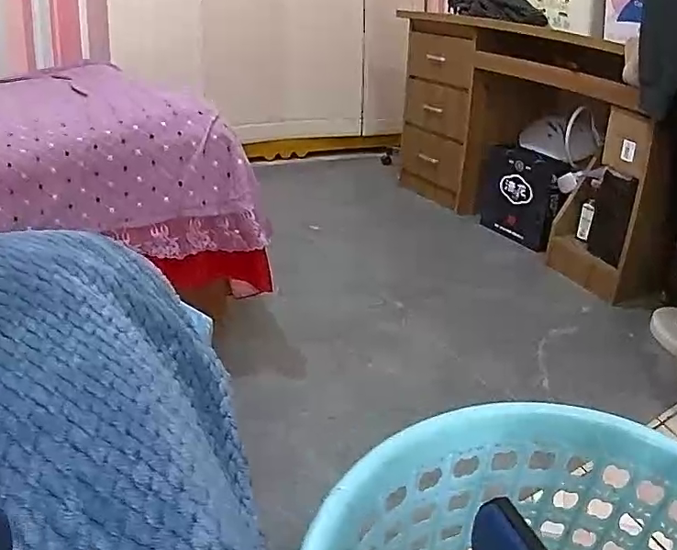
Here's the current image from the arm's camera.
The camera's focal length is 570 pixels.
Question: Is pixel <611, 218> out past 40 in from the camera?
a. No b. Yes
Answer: b

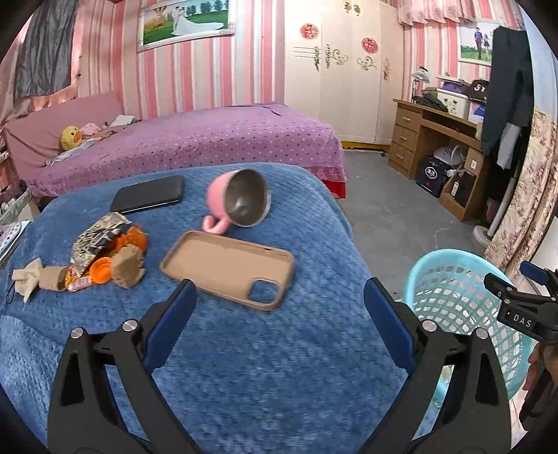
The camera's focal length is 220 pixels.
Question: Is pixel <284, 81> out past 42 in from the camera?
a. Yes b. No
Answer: a

